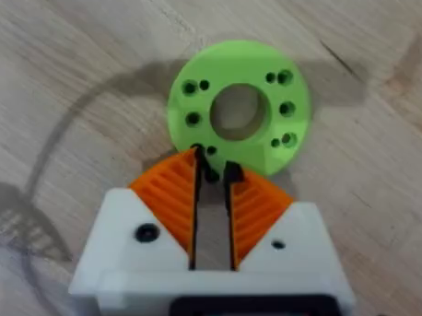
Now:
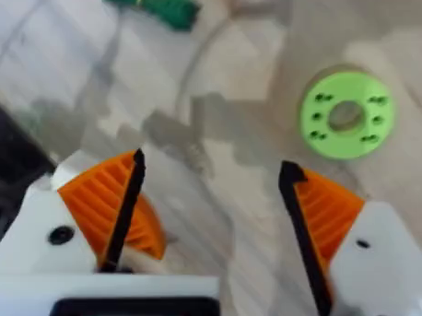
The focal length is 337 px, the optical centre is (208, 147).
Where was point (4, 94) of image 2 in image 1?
out of view
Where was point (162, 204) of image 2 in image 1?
out of view
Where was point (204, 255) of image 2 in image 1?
out of view
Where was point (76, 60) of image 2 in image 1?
out of view
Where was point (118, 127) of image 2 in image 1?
out of view
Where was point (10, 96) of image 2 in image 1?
out of view
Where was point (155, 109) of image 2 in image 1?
out of view
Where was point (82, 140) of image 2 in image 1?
out of view
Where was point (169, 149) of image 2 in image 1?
out of view
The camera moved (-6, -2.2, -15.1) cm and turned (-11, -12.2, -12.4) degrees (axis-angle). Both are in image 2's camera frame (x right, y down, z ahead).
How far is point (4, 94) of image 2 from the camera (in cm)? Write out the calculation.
In image 1: out of view, so can't triangulate
Depth ≈ 42.2 cm
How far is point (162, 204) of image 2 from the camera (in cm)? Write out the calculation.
In image 1: out of view, so can't triangulate
Depth ≈ 43.2 cm
